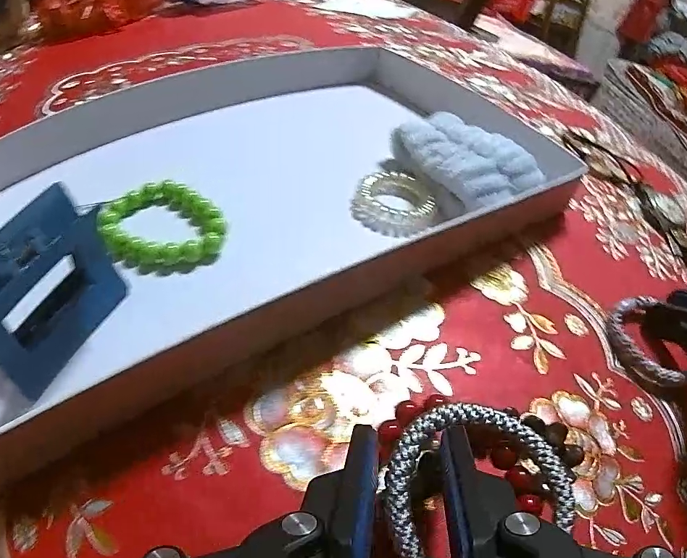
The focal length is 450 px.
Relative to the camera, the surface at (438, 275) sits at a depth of 0.199 metres.
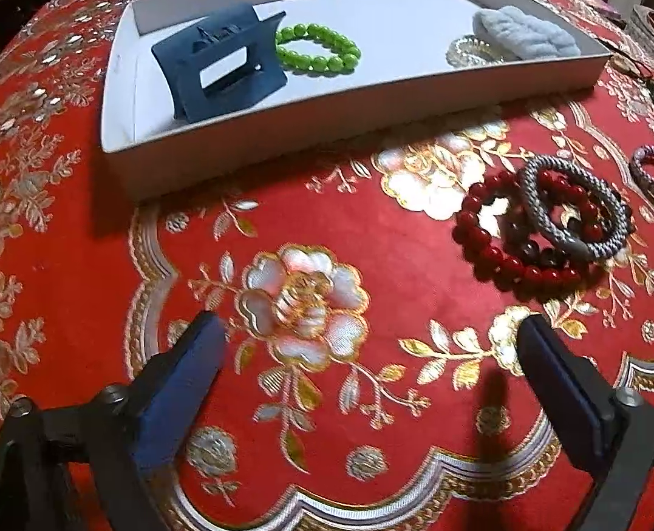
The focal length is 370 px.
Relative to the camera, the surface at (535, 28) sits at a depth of 0.190 metres.
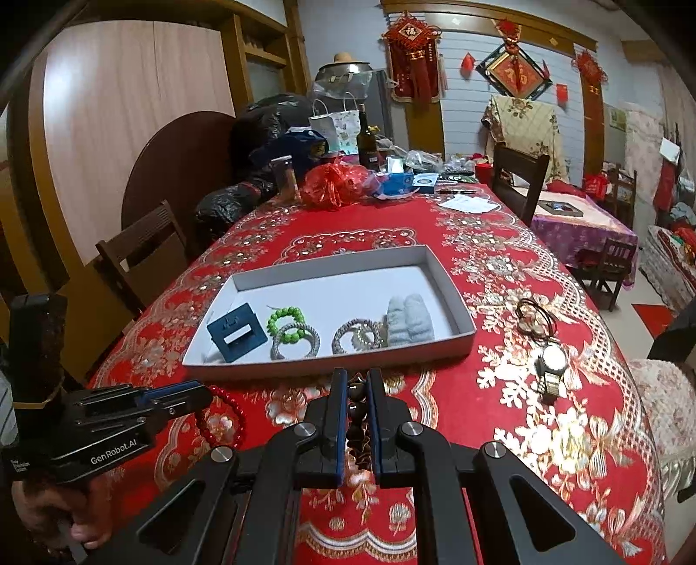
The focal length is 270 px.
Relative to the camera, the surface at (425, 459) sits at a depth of 0.062 metres.
